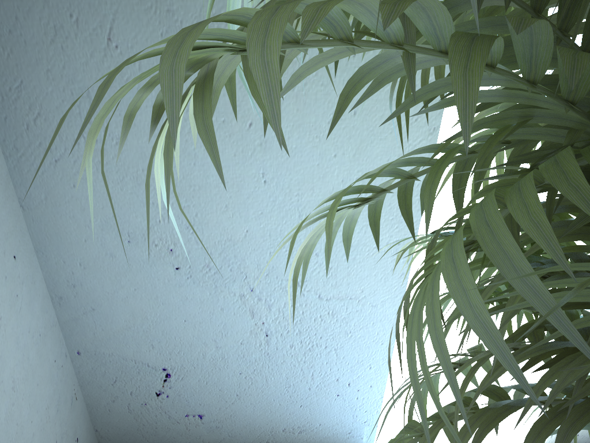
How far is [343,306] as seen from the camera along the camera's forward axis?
5.43 ft

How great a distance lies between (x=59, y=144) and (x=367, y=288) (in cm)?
98

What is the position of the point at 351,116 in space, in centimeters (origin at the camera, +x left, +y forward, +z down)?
(-14, 128, -26)

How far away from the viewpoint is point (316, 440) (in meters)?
2.09

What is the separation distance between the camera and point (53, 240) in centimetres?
147

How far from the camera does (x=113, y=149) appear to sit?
1.31 meters

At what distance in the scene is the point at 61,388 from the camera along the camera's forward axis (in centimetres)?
169

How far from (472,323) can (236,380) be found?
1763 millimetres

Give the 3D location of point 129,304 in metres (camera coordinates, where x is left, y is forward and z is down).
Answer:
(0.53, 1.63, 0.26)

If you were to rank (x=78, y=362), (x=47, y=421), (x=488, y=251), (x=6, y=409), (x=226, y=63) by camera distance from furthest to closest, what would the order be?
(x=78, y=362), (x=47, y=421), (x=6, y=409), (x=226, y=63), (x=488, y=251)

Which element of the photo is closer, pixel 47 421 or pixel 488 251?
pixel 488 251

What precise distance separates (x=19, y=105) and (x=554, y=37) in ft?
4.15

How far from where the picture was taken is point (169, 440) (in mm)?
2056

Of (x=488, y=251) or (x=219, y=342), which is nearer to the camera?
(x=488, y=251)

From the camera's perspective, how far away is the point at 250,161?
134cm

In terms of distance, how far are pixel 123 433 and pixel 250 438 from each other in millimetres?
501

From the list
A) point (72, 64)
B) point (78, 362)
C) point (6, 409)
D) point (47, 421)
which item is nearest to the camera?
point (72, 64)

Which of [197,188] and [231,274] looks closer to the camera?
[197,188]

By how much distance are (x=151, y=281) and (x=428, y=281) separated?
144cm

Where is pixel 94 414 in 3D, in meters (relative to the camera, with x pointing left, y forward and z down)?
(0.76, 1.95, 0.73)

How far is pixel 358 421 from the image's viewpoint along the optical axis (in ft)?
6.62

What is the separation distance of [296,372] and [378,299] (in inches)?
17.3

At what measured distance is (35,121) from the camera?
4.15 ft
